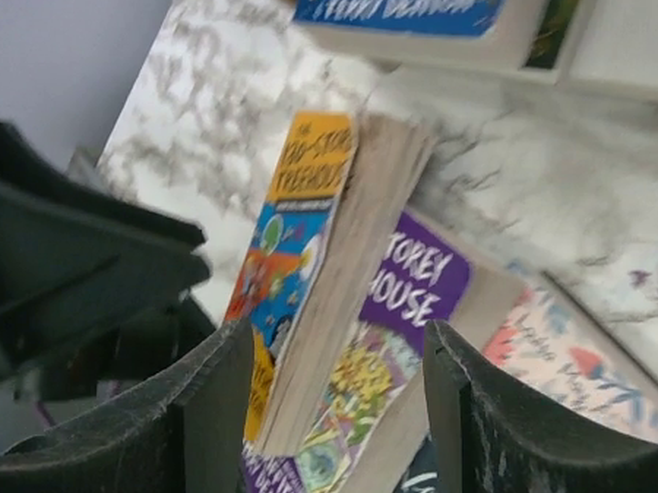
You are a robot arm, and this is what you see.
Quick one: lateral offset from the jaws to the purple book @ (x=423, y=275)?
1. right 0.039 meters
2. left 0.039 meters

1.

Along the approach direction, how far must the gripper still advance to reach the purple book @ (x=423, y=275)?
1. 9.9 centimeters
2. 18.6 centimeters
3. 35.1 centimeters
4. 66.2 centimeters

1.

